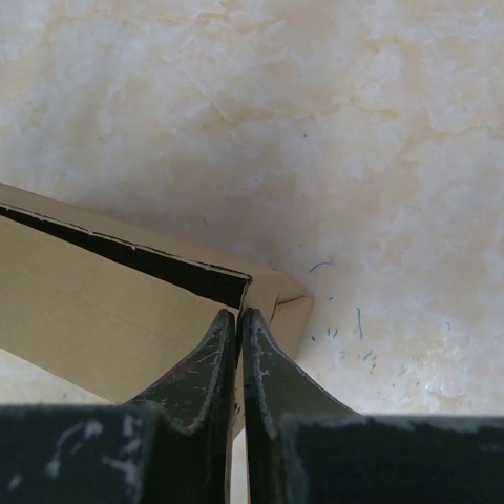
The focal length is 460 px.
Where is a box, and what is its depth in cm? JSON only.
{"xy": [86, 293], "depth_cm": 20.2}
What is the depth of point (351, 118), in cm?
36.8
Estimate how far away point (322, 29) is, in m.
0.376
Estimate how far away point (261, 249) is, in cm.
37.9
